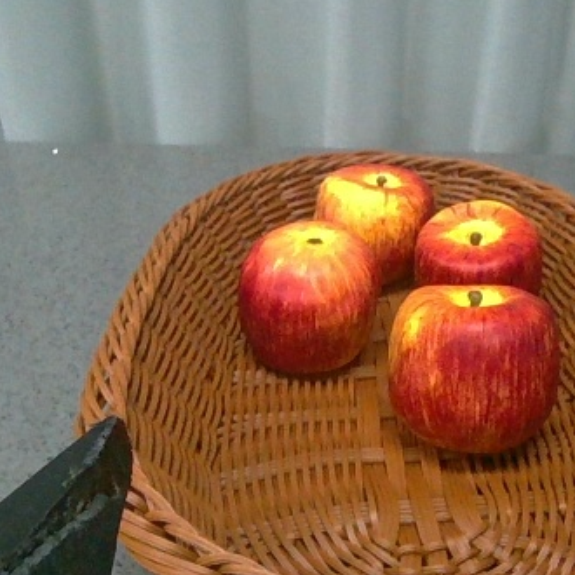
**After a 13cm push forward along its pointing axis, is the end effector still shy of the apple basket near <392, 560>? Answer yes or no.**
no

